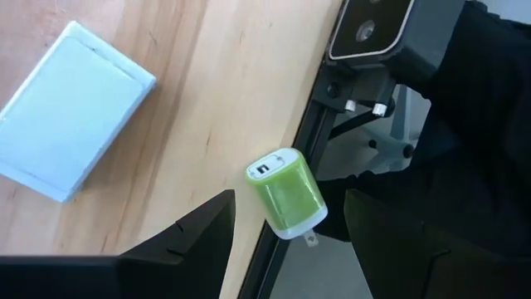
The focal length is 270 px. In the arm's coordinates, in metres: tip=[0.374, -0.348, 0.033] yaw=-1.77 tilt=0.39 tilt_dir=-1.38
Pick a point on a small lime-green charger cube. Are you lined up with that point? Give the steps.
Small lime-green charger cube: at (285, 193)
Where the gripper would land: (280, 189)
Error right in the picture ≈ 0.002 m
Error up in the picture ≈ -0.002 m
Picture right, in the arm's axes = (cos(yaw), sin(yaw)) = (cos(-1.77), sin(-1.77)) = (-0.198, -0.980)
Picture up, in the arm's axes = (-sin(yaw), cos(yaw)) = (0.980, -0.198)
Move = error right * picture right + error up * picture up = 0.002 * (-0.198, -0.980) + (-0.002) * (0.980, -0.198) = (-0.002, -0.002) m
New position = tip + move = (0.374, -0.348) + (-0.002, -0.002) = (0.372, -0.350) m
Distance to move = sqrt((-0.002)^2 + (-0.002)^2) = 0.003 m
Lined up (within 0.02 m)? 0.003 < 0.02, so yes
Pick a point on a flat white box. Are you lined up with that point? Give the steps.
Flat white box: at (70, 108)
Where the gripper would land: (280, 189)
Error right in the picture ≈ -0.078 m
Error up in the picture ≈ 0.037 m
Picture right, in the arm's axes = (cos(yaw), sin(yaw)) = (cos(-1.77), sin(-1.77)) = (-0.198, -0.980)
Picture up, in the arm's axes = (-sin(yaw), cos(yaw)) = (0.980, -0.198)
Move = error right * picture right + error up * picture up = -0.078 * (-0.198, -0.980) + 0.037 * (0.980, -0.198) = (0.052, 0.069) m
New position = tip + move = (0.374, -0.348) + (0.052, 0.069) = (0.426, -0.279) m
Distance to move = sqrt(0.052^2 + 0.069^2) = 0.086 m
Lined up (within 0.02 m)? 0.086 >= 0.02, so no
